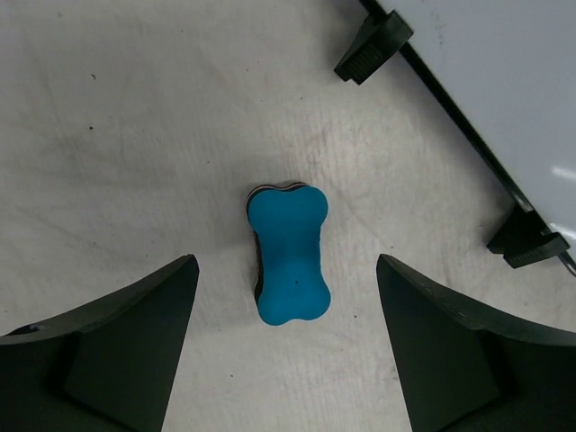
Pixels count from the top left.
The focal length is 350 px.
is the surface at column 396, row 137 further away than 400 mm from cam
True or false?
Answer:
false
whats closer to the camera the surface at column 508, row 307 or the surface at column 248, row 196
Answer:
the surface at column 248, row 196
Give me the direct distance from the blue bone-shaped eraser at column 286, row 255 to the surface at column 248, row 196. No need to be exact.
Answer:
37 mm
Give me the depth of the blue bone-shaped eraser at column 286, row 255. No need to be exact.
Answer:
175 mm
Determine whether the surface at column 450, row 153 or the surface at column 44, row 174 is closer to the camera.
Answer:
the surface at column 44, row 174
Range to the surface at column 362, row 253? No need to be exact.
Answer:
208 mm
